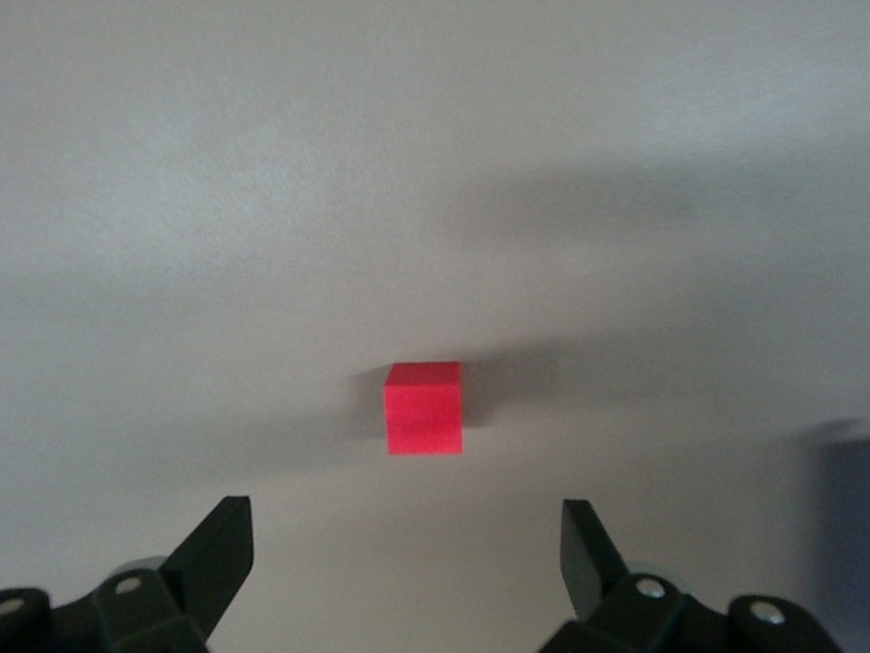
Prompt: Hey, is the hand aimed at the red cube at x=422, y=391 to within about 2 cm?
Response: nope

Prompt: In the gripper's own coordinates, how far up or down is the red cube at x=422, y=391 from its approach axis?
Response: It's 3.1 cm up.

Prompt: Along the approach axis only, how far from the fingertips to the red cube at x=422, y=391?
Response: Looks like 6.6 cm.

